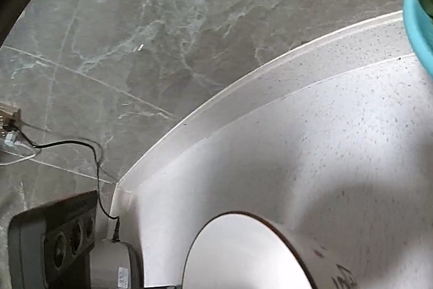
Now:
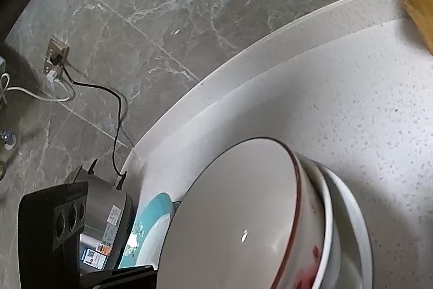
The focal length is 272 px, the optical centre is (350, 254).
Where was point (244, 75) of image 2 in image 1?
[234, 113]
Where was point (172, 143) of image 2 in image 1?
[163, 184]
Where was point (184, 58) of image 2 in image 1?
[157, 100]
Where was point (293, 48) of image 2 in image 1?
[291, 83]
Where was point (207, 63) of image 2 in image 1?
[187, 102]
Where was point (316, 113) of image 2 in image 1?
[347, 208]
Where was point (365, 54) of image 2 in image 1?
[390, 114]
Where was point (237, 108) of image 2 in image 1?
[236, 161]
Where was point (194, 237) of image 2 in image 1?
out of view
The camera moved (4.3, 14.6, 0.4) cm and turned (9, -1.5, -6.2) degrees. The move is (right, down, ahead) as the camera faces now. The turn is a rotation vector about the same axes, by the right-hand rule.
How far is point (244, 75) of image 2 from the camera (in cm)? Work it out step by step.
Same point in image 1: (234, 113)
Lens distortion: too large to triangulate
Depth by eye ~ 39.0 cm
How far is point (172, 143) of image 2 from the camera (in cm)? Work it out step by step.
Same point in image 1: (163, 184)
Lens distortion: too large to triangulate
Depth by eye ~ 50.6 cm
